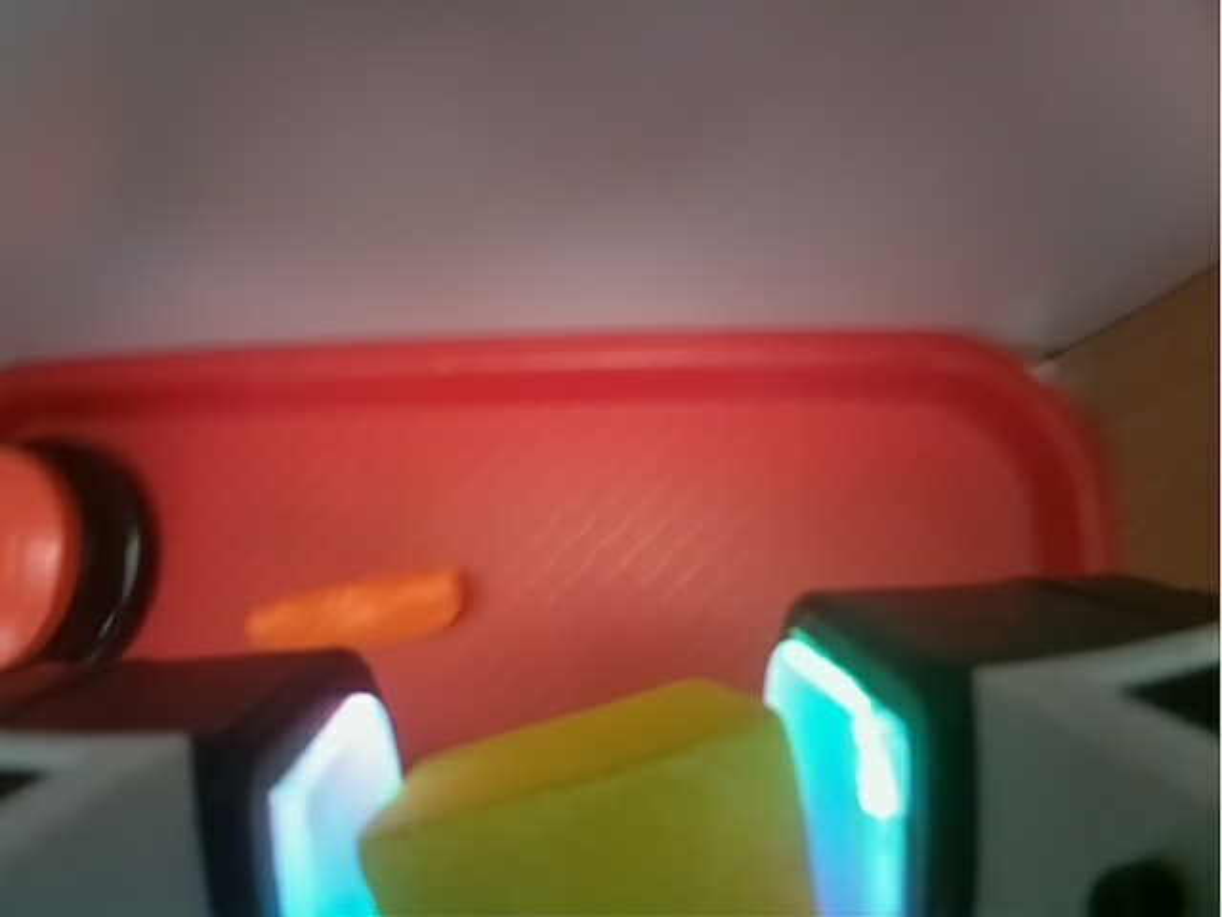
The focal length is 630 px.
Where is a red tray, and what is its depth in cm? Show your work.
Location: (634, 495)
Opposite edges: (163, 561), (1109, 517)
Size in the image = √((1109 − 163)² + (561 − 517)²) = 947 px
Real size ≈ 30.2 cm
Distance from the camera = focal length × real size ÷ size in the image = 630 × 30.2 ÷ 947 = 20.1 cm
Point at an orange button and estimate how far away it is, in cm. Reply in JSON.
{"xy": [41, 524], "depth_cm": 18.3}
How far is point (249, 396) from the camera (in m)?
0.209
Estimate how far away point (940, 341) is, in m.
0.191
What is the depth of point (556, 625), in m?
0.196
